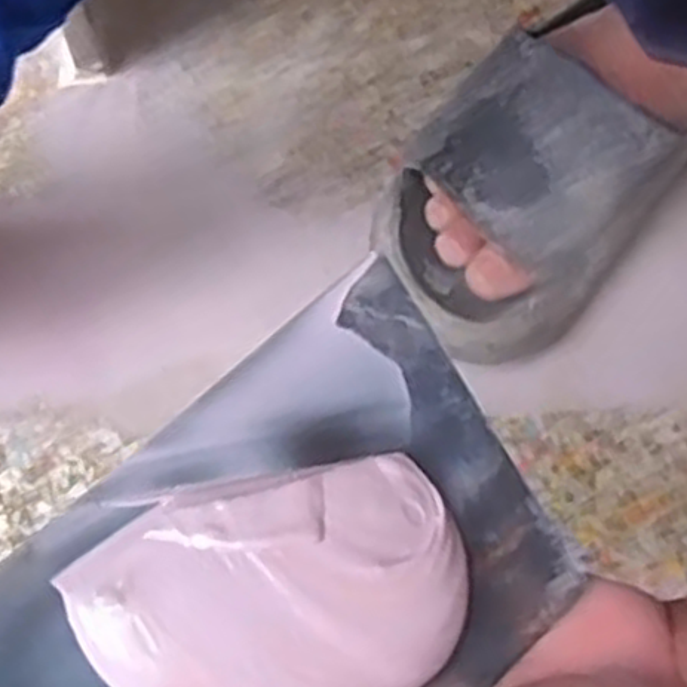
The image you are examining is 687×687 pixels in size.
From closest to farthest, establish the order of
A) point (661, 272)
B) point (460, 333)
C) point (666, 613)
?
point (666, 613)
point (460, 333)
point (661, 272)

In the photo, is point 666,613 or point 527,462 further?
point 527,462

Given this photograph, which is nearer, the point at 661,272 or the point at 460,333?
the point at 460,333

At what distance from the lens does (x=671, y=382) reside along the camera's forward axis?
0.53 metres

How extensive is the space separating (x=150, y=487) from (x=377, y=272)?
7.8 centimetres

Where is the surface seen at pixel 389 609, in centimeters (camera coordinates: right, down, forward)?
(1.0, 6.0, 23.4)

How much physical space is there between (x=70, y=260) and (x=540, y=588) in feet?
1.15

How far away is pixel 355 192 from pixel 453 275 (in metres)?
0.08

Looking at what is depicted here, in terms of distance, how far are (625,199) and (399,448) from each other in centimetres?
30.2

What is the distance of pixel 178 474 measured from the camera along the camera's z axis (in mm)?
242

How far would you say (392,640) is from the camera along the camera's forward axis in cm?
23.4

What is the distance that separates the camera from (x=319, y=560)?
23.3cm

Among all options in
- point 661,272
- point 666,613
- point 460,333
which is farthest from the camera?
point 661,272

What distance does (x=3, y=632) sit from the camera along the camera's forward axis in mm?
228

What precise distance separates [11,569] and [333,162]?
36.6cm

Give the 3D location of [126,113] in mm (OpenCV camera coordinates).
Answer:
(-118, -125, 562)

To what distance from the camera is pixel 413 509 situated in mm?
243

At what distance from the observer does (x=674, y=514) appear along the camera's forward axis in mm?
509

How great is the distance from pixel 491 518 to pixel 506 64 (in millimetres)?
324

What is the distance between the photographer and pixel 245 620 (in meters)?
0.23

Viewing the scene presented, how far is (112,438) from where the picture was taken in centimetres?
50.6

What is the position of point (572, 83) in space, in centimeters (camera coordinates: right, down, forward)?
(10.7, -12.2, 49.0)
